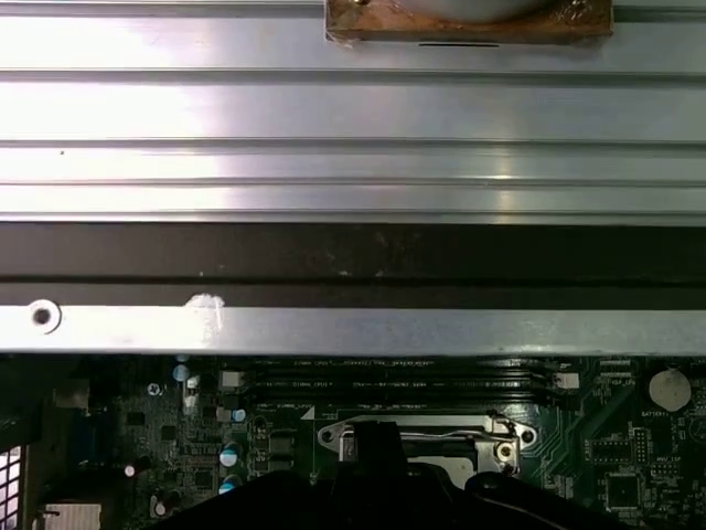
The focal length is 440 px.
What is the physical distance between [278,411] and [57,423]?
0.09 metres

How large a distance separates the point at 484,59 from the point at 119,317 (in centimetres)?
24.8

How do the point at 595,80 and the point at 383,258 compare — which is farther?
the point at 595,80

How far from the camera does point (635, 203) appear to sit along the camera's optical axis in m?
0.24

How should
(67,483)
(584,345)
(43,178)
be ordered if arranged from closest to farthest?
(584,345) < (67,483) < (43,178)

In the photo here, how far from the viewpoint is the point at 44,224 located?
61 mm

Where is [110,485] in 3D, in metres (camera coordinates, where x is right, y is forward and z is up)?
(-0.104, 0.188, -0.094)

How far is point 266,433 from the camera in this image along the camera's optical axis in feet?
0.67

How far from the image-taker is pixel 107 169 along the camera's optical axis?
0.778 ft

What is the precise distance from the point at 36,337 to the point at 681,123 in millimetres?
309

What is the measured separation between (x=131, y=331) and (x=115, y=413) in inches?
6.88

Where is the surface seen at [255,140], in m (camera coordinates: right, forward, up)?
(-0.053, 0.242, 0.071)

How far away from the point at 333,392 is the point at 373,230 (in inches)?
6.24

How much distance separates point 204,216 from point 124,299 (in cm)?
19.1

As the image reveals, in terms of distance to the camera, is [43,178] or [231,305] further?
[43,178]

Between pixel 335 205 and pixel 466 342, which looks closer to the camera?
pixel 466 342

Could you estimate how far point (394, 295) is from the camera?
61mm

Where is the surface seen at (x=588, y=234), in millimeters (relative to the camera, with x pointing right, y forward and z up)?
(33, 61, 5)

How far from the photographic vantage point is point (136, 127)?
23.9cm

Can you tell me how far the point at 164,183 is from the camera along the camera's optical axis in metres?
0.24

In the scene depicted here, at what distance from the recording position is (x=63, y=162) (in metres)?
0.24

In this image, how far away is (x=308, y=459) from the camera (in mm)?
203

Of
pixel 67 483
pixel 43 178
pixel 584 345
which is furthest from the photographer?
pixel 43 178
